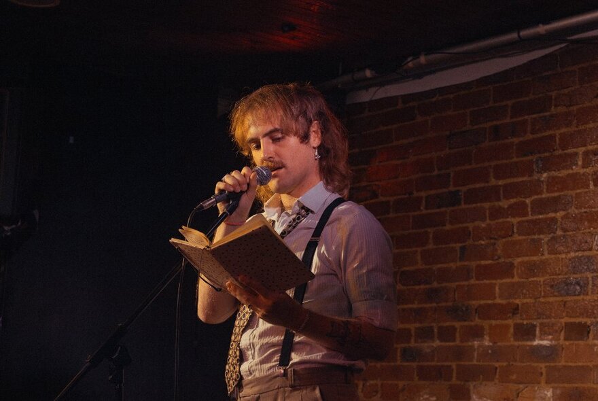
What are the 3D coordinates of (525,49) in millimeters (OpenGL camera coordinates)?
(1075, 714, -3789)

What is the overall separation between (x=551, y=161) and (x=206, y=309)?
1.95 m

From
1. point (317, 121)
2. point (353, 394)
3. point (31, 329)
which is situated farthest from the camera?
point (31, 329)

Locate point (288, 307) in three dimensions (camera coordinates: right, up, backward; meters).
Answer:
(-0.02, -0.25, -1.89)

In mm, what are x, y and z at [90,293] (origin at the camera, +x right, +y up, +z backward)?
(-1117, -497, -4281)

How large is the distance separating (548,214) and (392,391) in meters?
1.23

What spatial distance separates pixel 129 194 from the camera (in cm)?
445

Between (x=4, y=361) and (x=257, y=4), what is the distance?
2.17m

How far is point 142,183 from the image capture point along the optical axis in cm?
448

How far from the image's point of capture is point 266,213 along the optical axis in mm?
2445

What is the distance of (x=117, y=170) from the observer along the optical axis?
443cm

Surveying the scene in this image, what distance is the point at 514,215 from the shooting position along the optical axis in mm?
3725

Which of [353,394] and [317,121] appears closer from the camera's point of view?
[353,394]

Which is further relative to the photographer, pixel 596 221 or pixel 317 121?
pixel 596 221

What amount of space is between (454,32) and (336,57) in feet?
2.14

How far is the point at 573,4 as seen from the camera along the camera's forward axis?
11.4ft

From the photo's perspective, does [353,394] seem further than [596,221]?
No

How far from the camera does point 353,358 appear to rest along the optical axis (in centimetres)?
204

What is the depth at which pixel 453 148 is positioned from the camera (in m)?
4.05

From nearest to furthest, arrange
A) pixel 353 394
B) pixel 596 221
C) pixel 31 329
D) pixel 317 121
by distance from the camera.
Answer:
pixel 353 394 → pixel 317 121 → pixel 596 221 → pixel 31 329

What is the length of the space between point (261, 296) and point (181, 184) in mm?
2743

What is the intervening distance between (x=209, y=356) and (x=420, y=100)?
1.81 metres

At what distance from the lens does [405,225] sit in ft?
13.8
